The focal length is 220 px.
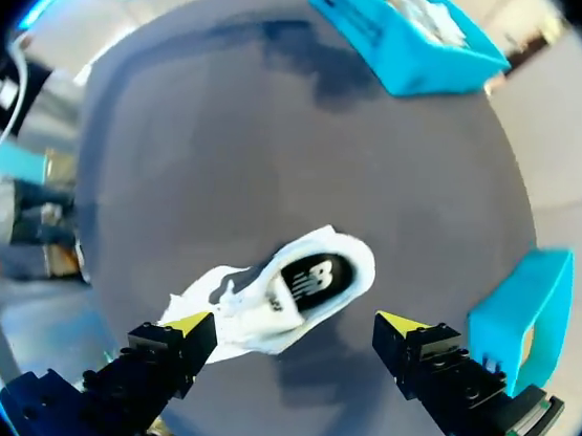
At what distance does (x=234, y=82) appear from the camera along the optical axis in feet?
1.045

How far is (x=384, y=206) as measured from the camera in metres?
0.296

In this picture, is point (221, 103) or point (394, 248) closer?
point (394, 248)

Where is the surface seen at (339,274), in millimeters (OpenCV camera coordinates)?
(55, 64, 243)

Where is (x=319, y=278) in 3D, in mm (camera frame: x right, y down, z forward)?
(32, 69, 245)

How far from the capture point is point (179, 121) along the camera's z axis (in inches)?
12.24

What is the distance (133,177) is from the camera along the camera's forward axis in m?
0.301

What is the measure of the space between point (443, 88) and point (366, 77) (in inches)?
6.44

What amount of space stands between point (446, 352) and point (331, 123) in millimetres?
319

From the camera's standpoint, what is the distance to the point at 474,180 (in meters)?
0.303

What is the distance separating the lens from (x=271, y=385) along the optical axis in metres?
0.266

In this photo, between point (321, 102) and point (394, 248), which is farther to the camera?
point (321, 102)

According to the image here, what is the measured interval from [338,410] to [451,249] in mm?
332

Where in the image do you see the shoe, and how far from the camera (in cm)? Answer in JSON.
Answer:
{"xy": [261, 302], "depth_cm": 19.1}

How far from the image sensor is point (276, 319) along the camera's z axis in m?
0.187

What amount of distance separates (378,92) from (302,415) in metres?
0.567

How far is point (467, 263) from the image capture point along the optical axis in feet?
0.943
